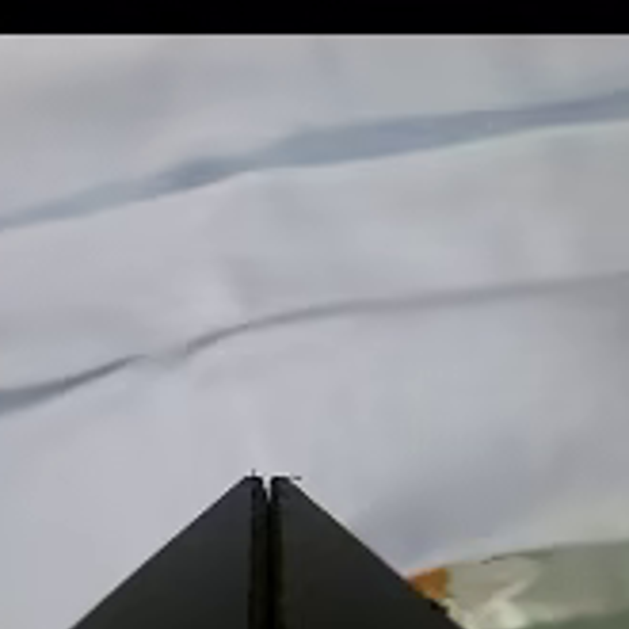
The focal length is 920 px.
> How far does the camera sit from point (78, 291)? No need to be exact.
It's roughly 9 inches from the lens.
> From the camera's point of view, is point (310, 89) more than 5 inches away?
yes
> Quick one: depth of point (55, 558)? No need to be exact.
It's about 9 inches away.
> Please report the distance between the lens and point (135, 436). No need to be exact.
Looks like 10 inches.
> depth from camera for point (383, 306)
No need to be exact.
Close to 11 inches.
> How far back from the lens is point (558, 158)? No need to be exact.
Approximately 12 inches.
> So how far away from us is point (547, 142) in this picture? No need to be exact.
Looks like 12 inches.
